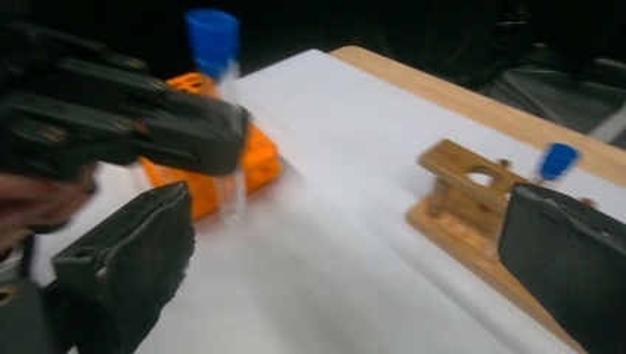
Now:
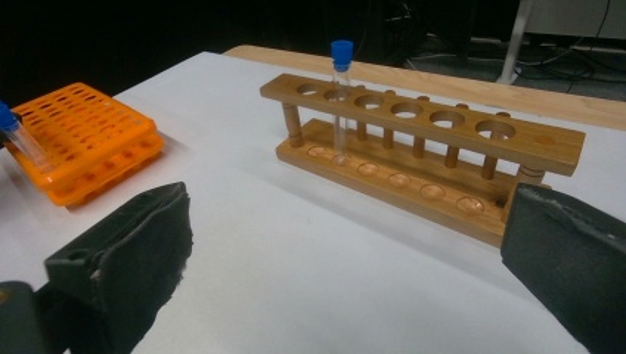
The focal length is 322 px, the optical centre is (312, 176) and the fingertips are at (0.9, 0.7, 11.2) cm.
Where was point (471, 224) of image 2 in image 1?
out of view
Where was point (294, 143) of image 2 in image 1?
[431, 213]
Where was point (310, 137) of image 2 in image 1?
[450, 209]
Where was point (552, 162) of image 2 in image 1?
out of view
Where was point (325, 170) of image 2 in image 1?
[467, 259]
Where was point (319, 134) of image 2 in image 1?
[461, 207]
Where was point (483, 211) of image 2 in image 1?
out of view
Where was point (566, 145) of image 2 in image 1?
out of view
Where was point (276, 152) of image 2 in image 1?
[406, 215]
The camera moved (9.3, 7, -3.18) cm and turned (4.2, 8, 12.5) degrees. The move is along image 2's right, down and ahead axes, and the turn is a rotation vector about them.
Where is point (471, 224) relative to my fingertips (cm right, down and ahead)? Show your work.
Same point in image 1: out of view, so can't triangulate
Depth: about 23.7 cm
Right of the camera = (x - centre x) * depth / focal length = (471 - 312) * 23.7 / 322 = 11.7 cm
Down from the camera = (y - centre y) * depth / focal length = (224 - 176) * 23.7 / 322 = 3.5 cm
Offset = (right, down, depth) - fingertips = (11.7, 3.5, 23.7) - (0.9, 0.7, 11.2) = (10.8, 2.8, 12.5) cm
Between the fingers? no
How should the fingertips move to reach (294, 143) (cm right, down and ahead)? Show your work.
Same point in image 1: (431, 213)
Lens distortion: small
With the camera's turn undone = (431, 213) rotated by (-4.2, -8, -12.5) degrees = (391, 214)
Parallax in x = 391 - 294 = 97 px
Pixels from centre = 391 - 312 = 79 px
Depth = (focal length * move right - pixels from centre * move ahead) / parallax = (322 * 9.3 - 79 * (-3.18)) / 97 = (2994.6 - (-251.22)) / 97 = 3245.82 / 97 = 33.5 cm
Right of the camera = (x - centre x) * depth / focal length = (294 - 312) * 33.5 / 322 = -1.9 cm
Down from the camera = (y - centre y) * depth / focal length = (143 - 176) * 33.5 / 322 = -3.4 cm
Offset = (right, down, depth) - fingertips = (-1.9, -3.4, 33.5) - (0.9, 0.7, 11.2) = (-2.8, -4.1, 22.3) cm
Between the fingers? no
